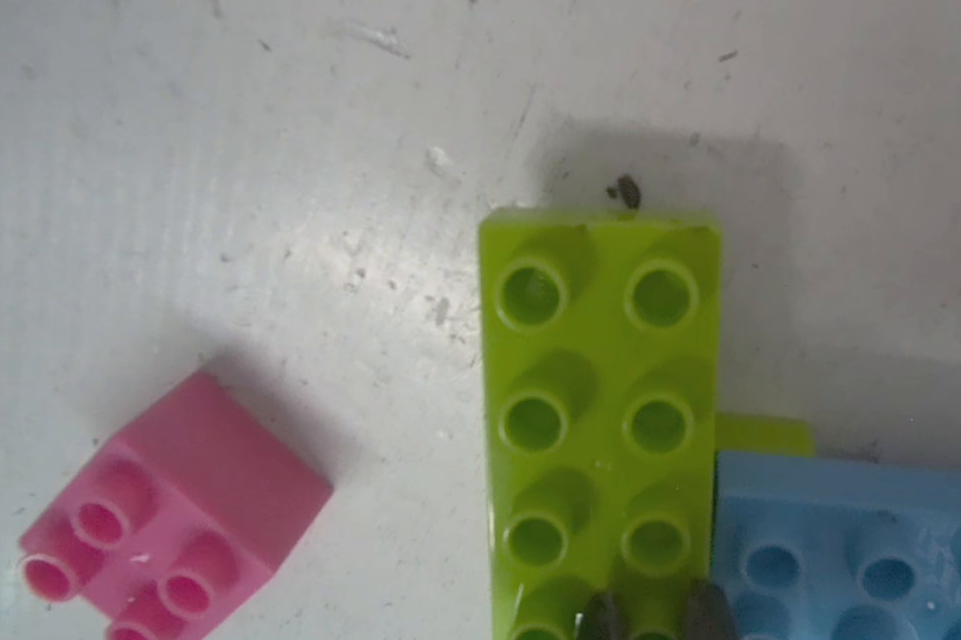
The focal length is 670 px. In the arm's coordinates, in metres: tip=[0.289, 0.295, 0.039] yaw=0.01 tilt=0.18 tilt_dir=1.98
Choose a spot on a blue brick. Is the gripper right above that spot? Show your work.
Blue brick: pixel (946, 577)
Going straight down, the gripper lands at: (617, 612)
Error right in the picture ≈ 0.045 m
Error up in the picture ≈ 0.007 m
Picture right, in the arm's axes = (cos(yaw), sin(yaw)) = (cos(0.01), sin(0.01)) = (1.000, 0.010)
Picture up, in the arm's axes = (-sin(yaw), cos(yaw)) = (-0.010, 1.000)
Move = error right × picture right + error up × picture up = 0.045 × (1.000, 0.010) + 0.007 × (-0.010, 1.000) = (0.045, 0.007) m
New position = tip + move = (0.289, 0.295) + (0.045, 0.007) = (0.334, 0.302) m
Length of the move = √(0.045² + 0.007²) = 0.046 m
Lined up (within 0.02 m)? 0.046 ≥ 0.02, so no
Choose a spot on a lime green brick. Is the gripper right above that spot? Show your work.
Lime green brick: pixel (596, 422)
Going straight down, the gripper lands at: (617, 612)
Error right in the picture ≈ -0.004 m
Error up in the picture ≈ 0.029 m
Picture right, in the arm's axes = (cos(yaw), sin(yaw)) = (cos(0.01), sin(0.01)) = (1.000, 0.010)
Picture up, in the arm's axes = (-sin(yaw), cos(yaw)) = (-0.010, 1.000)
Move = error right × picture right + error up × picture up = -0.004 × (1.000, 0.010) + 0.029 × (-0.010, 1.000) = (-0.004, 0.029) m
New position = tip + move = (0.289, 0.295) + (-0.004, 0.029) = (0.285, 0.324) m
Length of the move = √((-0.004)² + 0.029²) = 0.029 m
Lined up (within 0.02 m)? 0.029 ≥ 0.02, so no
